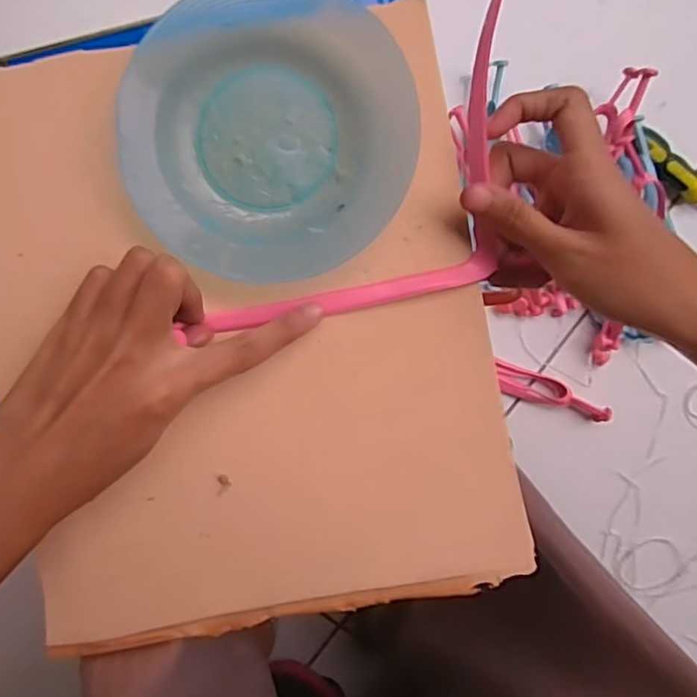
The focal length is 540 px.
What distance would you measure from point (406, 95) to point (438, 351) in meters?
0.120

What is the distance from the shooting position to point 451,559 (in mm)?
288

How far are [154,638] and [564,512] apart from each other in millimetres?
423

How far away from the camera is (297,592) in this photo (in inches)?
11.21

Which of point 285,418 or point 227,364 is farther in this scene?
point 285,418

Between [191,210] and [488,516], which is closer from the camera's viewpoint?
[191,210]

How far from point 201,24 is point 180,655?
0.295 metres

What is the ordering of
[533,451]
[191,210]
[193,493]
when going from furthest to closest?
[533,451] → [193,493] → [191,210]

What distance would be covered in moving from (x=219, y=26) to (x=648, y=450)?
1.763 feet

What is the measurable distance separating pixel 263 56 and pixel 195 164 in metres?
0.058

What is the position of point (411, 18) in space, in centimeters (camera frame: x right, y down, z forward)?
(2.9, -15.3, 24.1)

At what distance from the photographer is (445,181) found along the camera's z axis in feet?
0.854

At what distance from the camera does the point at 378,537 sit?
0.284 m

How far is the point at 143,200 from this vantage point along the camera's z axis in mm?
224

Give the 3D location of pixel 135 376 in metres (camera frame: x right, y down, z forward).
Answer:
(-0.088, 0.011, 0.215)

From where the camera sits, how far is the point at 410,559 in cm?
28.6

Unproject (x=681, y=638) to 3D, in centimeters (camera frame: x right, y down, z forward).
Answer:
(29.4, 25.8, 60.6)

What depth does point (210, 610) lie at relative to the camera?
27.7 cm

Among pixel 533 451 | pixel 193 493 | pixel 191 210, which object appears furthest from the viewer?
pixel 533 451

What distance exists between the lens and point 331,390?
27.1cm

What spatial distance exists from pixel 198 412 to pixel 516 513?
0.524 ft

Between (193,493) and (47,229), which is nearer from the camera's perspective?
(47,229)

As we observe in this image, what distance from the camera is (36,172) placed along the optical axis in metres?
0.232
